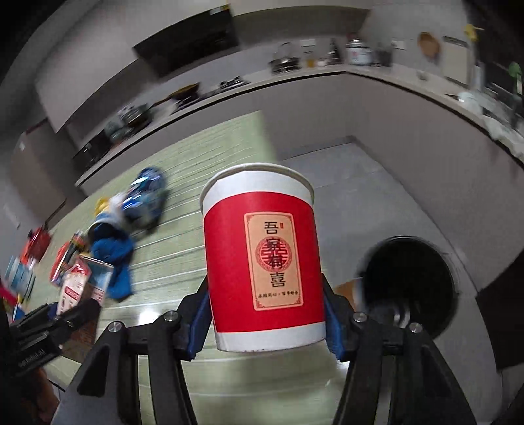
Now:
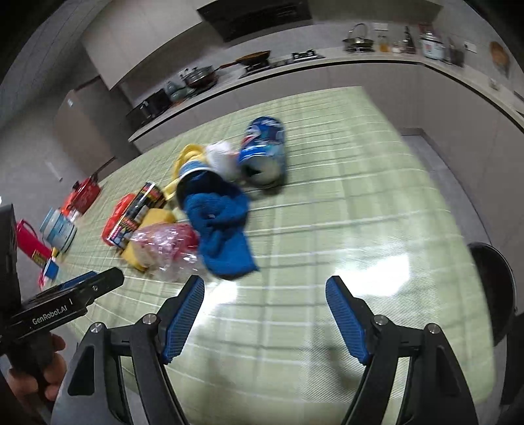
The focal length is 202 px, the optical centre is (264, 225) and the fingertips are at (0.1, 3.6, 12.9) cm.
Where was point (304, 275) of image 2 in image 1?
[159, 294]
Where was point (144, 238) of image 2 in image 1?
[70, 276]
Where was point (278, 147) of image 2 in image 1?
[148, 195]
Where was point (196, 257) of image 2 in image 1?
[100, 288]
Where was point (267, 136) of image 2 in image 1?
[142, 187]
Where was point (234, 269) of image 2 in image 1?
[120, 294]
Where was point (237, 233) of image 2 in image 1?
[124, 268]
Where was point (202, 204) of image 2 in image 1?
[100, 248]
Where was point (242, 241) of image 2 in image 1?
[126, 274]
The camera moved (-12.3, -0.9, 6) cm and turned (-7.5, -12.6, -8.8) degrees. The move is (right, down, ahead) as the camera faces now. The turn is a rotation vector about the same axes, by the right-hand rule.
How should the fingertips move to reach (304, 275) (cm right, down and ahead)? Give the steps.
Match in image 1: (159, 294)
Lens distortion: too large to triangulate
Depth: about 18.1 cm
Right of the camera: about 3.7 cm
Down from the camera: about 4.7 cm
Offset = (right, down, depth) - fingertips = (3.7, 4.7, 18.1) - (0.1, 3.6, 12.9) = (3.6, 1.1, 5.2) cm
Between the fingers? no
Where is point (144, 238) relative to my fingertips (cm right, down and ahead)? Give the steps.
Match in image 1: (70, 276)
Lens distortion: too large to triangulate
Depth: about 21.4 cm
Right of the camera: about -14.5 cm
Down from the camera: about 1.6 cm
Offset = (right, down, depth) - fingertips = (-14.5, 1.6, 21.4) - (0.1, 3.6, 12.9) = (-14.6, -2.0, 8.5) cm
Between the fingers? no
